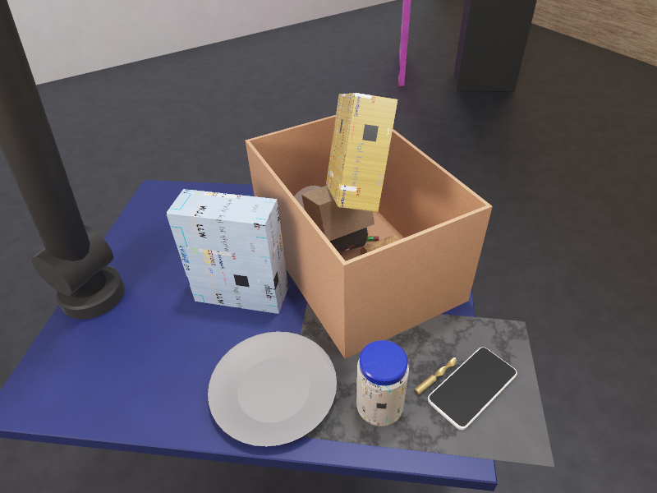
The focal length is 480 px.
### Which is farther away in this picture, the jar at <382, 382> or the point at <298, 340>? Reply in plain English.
Of the jar at <382, 382> and the point at <298, 340>, the one farther from the camera is the point at <298, 340>.

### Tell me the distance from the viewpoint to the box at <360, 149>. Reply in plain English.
The estimated depth of the box at <360, 149> from the camera is 68.2 cm.

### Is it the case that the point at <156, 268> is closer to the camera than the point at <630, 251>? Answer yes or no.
yes

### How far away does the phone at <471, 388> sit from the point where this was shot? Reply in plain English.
Looking through the camera, the phone at <471, 388> is about 75.0 cm away.

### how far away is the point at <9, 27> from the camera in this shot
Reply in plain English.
The z-distance from the camera to the point at <9, 27> is 54.9 cm.

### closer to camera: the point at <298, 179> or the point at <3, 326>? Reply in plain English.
The nearer to the camera, of the point at <298, 179> and the point at <3, 326>, is the point at <298, 179>.

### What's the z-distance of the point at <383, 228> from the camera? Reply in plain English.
The range from the camera to the point at <383, 228> is 104.2 cm.

